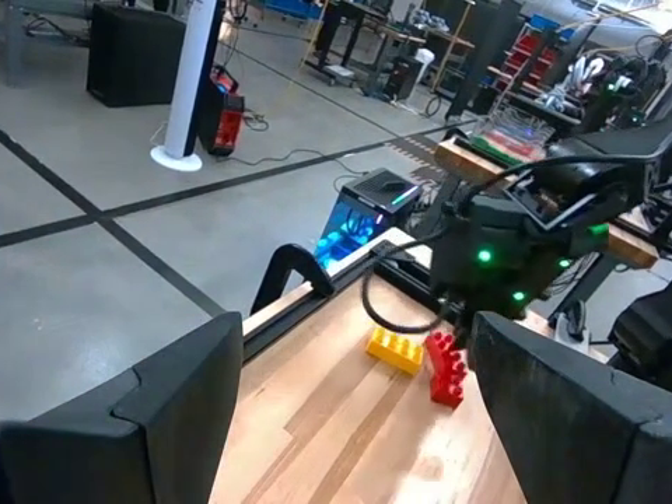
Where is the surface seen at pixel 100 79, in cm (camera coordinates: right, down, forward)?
(-155.6, -114.0, 292.7)

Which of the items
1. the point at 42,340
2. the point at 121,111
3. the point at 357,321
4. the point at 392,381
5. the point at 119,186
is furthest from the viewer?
the point at 121,111

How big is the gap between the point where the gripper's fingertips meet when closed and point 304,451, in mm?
330

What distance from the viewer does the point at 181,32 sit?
3029 millimetres

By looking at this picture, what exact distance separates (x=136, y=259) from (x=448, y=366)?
1626mm

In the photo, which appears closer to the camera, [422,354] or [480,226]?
[480,226]

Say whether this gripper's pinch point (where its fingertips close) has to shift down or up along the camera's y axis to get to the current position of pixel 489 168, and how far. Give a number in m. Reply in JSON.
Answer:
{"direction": "up", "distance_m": 0.315}

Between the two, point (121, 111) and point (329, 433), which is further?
point (121, 111)

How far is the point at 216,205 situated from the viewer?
8.012 ft

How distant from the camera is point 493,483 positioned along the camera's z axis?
447 mm

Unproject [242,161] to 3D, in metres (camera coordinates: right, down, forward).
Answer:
(-0.629, -0.607, 3.041)

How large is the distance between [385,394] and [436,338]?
103 mm

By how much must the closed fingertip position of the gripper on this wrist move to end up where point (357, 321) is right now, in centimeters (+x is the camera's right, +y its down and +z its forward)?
(2.1, 6.9, 47.5)

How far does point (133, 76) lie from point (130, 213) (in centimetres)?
137.0

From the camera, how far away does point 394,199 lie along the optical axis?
6.263 ft

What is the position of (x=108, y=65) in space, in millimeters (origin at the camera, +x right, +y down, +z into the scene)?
(-1455, -1194, 2839)

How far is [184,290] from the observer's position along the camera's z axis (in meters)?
1.792

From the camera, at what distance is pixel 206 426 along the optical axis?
0.261ft

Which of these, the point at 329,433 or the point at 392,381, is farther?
the point at 392,381

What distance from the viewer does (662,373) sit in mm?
554

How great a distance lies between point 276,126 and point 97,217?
2.129 meters

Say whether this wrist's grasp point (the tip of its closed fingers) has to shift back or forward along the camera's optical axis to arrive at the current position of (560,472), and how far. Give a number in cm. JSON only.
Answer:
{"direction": "back", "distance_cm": 3.4}

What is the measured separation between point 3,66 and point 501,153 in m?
3.145

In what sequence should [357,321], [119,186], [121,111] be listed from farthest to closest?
1. [121,111]
2. [119,186]
3. [357,321]

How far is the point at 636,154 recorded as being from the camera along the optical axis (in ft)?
1.277

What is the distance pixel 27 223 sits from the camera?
178.1 centimetres

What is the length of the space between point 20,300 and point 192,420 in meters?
1.732
